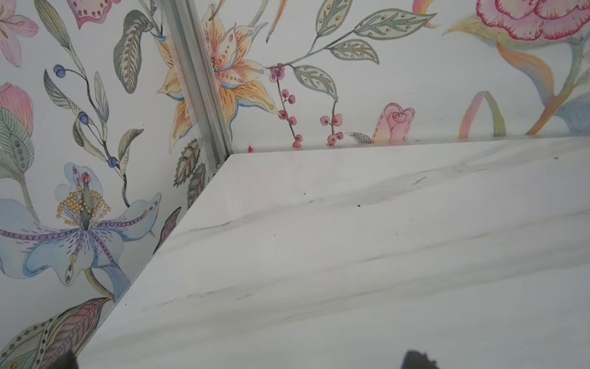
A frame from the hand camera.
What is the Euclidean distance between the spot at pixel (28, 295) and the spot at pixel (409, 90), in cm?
49.5 centimeters
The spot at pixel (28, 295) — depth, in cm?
26.2 centimeters
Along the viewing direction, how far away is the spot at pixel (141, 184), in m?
0.401 meters
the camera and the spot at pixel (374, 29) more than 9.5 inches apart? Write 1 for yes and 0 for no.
1
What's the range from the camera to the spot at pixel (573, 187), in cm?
34.3 centimeters
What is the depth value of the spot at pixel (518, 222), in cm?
31.5 centimeters
